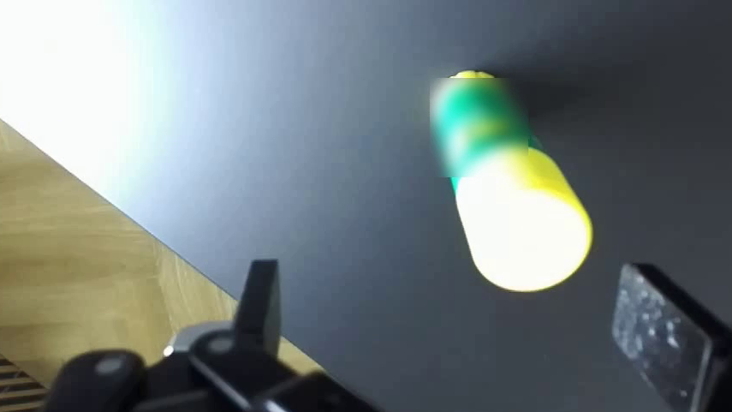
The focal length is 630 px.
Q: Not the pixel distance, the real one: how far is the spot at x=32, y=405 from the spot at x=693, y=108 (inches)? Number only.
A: 53.4
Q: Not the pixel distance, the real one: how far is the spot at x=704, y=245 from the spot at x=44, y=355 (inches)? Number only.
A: 51.9
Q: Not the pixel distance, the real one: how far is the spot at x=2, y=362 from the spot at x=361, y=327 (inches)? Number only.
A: 48.5
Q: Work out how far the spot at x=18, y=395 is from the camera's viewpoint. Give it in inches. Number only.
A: 48.7
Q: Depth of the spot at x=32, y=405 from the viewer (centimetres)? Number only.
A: 125.1
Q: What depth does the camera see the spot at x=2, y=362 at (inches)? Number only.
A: 49.5
